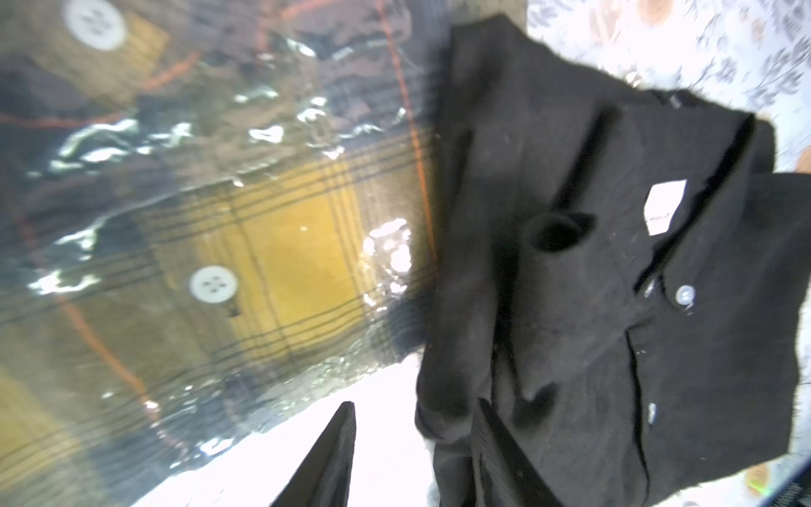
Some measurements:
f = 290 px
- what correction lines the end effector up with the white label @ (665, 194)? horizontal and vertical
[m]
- Right 0.126 m; up 0.048 m
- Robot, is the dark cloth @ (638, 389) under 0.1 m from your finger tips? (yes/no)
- No
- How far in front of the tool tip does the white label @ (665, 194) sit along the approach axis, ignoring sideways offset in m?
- About 0.074 m
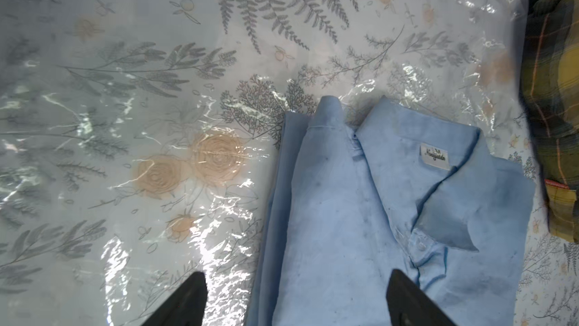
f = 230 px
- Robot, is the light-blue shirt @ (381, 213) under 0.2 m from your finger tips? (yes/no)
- Yes
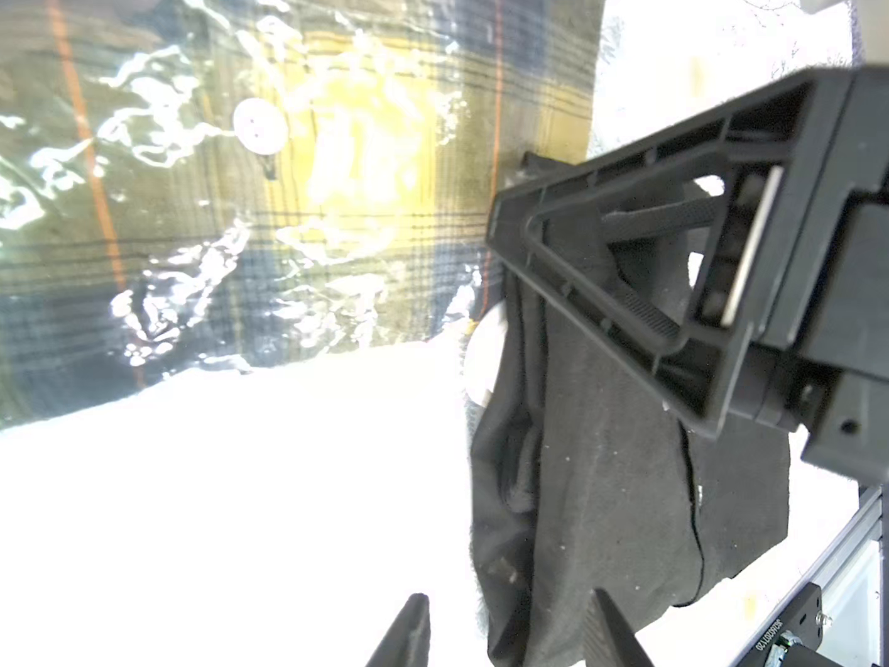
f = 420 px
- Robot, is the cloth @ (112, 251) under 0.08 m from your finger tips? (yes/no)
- No
